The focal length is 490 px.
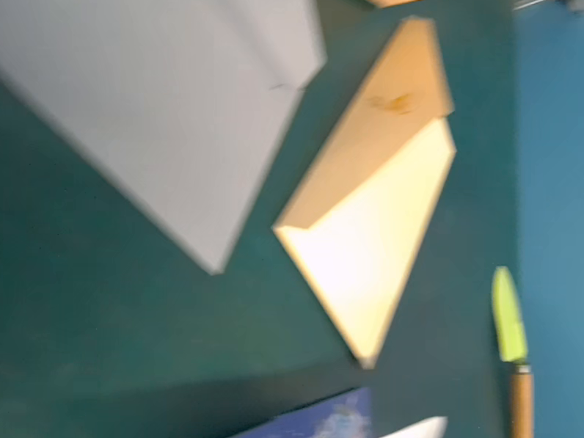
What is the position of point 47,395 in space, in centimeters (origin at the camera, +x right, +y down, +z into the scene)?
(-7.9, 5.4, 16.0)

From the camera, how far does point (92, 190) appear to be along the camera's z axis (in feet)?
0.592

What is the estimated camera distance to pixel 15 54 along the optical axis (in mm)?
166

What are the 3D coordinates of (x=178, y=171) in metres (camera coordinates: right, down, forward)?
(-0.046, -0.017, 0.210)

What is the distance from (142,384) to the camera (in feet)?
0.614

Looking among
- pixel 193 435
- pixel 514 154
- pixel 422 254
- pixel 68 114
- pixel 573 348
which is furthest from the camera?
pixel 514 154

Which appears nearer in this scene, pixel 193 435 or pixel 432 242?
pixel 193 435

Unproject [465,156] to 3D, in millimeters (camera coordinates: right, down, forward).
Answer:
(173, -55, 488)

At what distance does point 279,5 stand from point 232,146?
8.2 cm

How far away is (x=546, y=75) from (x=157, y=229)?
1.930ft

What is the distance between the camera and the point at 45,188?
0.552 ft

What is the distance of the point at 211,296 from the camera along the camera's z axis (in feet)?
0.713

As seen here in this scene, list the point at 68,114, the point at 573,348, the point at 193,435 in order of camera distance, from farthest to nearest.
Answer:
the point at 573,348 > the point at 193,435 > the point at 68,114

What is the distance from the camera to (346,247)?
0.302 m

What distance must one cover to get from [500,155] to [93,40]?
0.510 meters

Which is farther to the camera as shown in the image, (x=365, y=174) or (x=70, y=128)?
(x=365, y=174)

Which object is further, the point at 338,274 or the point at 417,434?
the point at 417,434

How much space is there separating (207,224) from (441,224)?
270 millimetres

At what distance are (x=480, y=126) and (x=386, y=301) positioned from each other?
0.926 feet

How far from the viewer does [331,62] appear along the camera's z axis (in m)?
0.308

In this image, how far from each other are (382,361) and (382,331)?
19mm

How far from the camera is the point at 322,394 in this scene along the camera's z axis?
27.3 cm

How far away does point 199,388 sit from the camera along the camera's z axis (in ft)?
0.681
